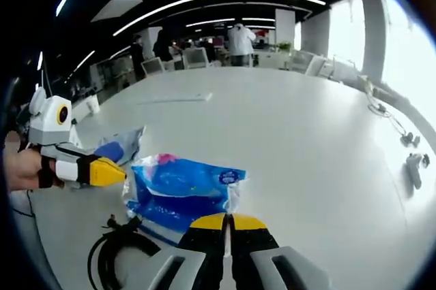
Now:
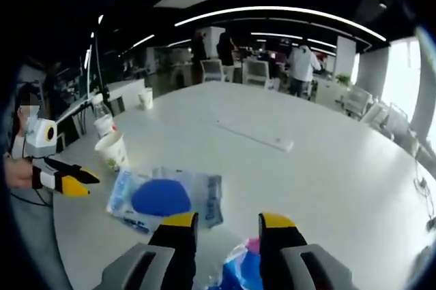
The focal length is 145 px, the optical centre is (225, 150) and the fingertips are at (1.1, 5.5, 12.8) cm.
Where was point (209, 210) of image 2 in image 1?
[132, 147]
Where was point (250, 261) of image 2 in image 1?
[160, 172]
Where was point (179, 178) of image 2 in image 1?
[115, 139]
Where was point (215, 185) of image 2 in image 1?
[139, 132]
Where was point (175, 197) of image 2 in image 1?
[113, 151]
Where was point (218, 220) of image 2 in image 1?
[137, 148]
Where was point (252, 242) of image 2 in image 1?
[161, 156]
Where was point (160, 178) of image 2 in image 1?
[103, 144]
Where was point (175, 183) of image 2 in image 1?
[113, 143]
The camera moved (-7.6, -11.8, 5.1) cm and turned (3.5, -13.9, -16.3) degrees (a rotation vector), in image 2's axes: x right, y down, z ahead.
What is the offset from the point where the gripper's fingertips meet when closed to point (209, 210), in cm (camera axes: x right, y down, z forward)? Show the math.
Same point in image 1: (132, 147)
Lens distortion: too large to triangulate
Depth by eye ≈ 20.1 cm
Right of the camera ≈ -2.5 cm
Down from the camera ≈ 8.8 cm
From the fingertips = (right, down, depth) - fingertips = (-2.5, 8.8, 20.1) - (1.1, 5.5, 12.8) = (-3.6, 3.3, 7.3) cm
Between the fingers? no
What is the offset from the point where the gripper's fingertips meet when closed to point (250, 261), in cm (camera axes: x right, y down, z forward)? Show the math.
Same point in image 1: (160, 172)
Lens distortion: too large to triangulate
Depth by eye ≈ 13.8 cm
Right of the camera ≈ 3.0 cm
Down from the camera ≈ 13.8 cm
From the fingertips = (right, down, depth) - fingertips = (3.0, 13.8, 13.8) - (1.1, 5.5, 12.8) = (1.9, 8.3, 1.0) cm
Between the fingers? no
